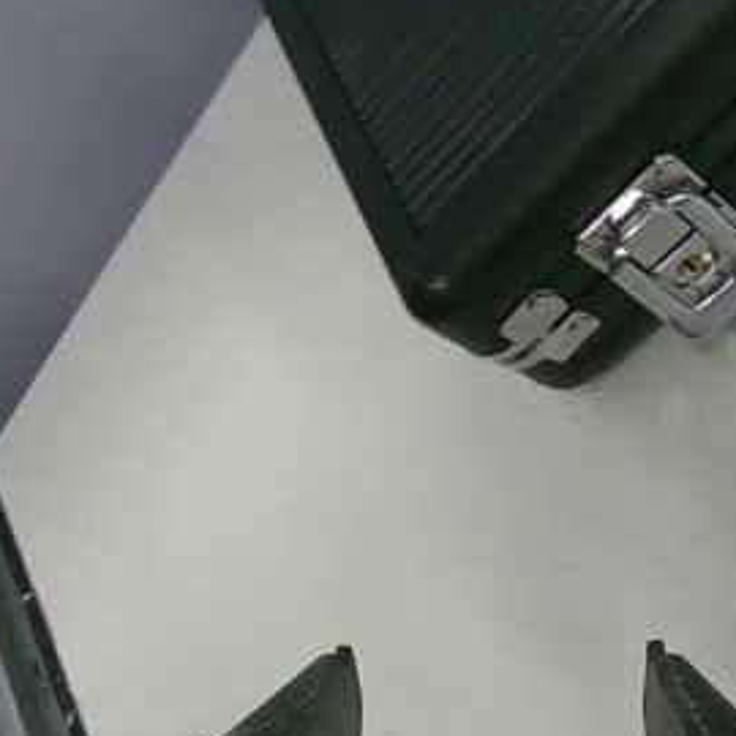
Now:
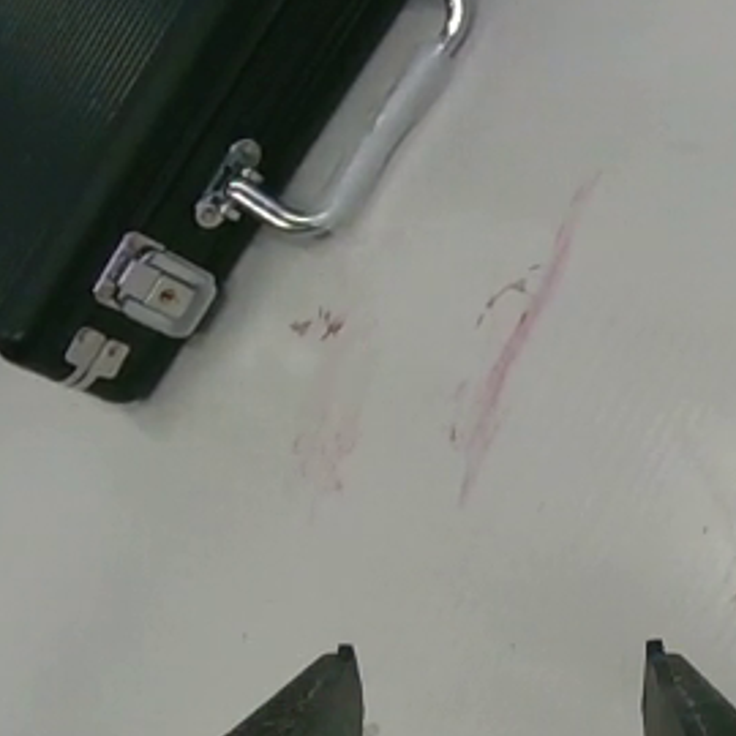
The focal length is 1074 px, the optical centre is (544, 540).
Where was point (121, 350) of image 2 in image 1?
[586, 325]
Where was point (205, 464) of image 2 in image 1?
[674, 531]
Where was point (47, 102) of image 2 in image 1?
out of view
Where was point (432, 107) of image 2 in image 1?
out of view
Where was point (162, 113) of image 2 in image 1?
out of view
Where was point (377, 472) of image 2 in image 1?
out of view
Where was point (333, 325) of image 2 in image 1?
out of view
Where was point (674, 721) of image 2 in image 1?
on the gripper
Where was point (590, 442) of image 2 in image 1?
out of view
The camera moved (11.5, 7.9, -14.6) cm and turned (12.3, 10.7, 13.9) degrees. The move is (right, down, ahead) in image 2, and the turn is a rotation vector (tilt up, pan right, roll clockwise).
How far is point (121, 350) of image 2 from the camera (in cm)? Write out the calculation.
Same point in image 1: (586, 325)
Lens distortion: small
With the camera's turn undone = (586, 325) rotated by (-12.3, -10.7, -13.9) degrees = (362, 576)
Shift in x = 362 − 121 = 241 px
Pixels from centre = 362 − 544 = -182 px
Depth = (focal length × move right − pixels from centre × move ahead) ÷ shift = (1074 × 11.5 − (-182) × (-14.6)) ÷ 241 = (12351 − 2657.2) ÷ 241 = 9693.8 ÷ 241 = 40.2 cm
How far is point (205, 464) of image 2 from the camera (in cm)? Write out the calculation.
Same point in image 1: (674, 531)
Lens distortion: small
With the camera's turn undone = (674, 531) rotated by (-12.3, -10.7, -13.9) degrees = (497, 755)
Shift in x = 497 − 205 = 292 px
Pixels from centre = 497 − 544 = -47 px
Depth = (focal length × move right − pixels from centre × move ahead) ÷ shift = (1074 × 11.5 − (-47) × (-14.6)) ÷ 292 = (12351 − 686.2) ÷ 292 = 11664.8 ÷ 292 = 39.9 cm
